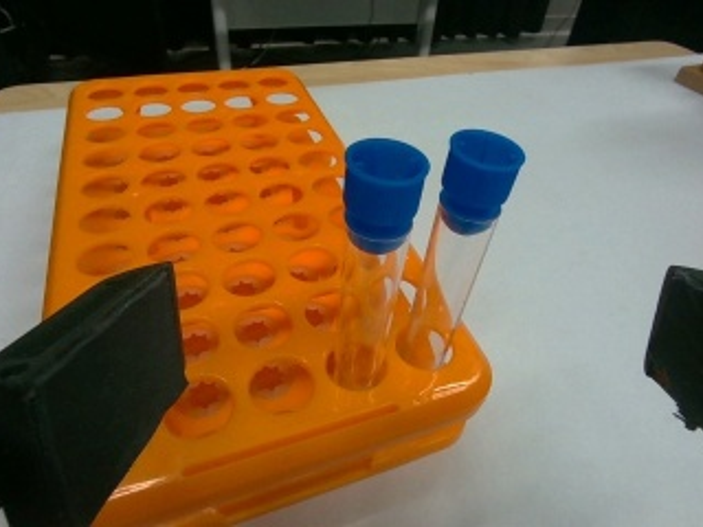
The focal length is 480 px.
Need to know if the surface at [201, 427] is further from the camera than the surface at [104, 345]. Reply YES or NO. YES.
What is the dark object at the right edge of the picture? It appears to be one of the gripper's fingers.
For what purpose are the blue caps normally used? Sealing the tubes
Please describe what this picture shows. Two clear test tubes with blue caps stand in the near corner of an orange rack on a white table surface, with dark gripper fingers visible at the left and right edges.
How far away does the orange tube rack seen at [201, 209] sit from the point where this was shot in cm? 19.2 cm.
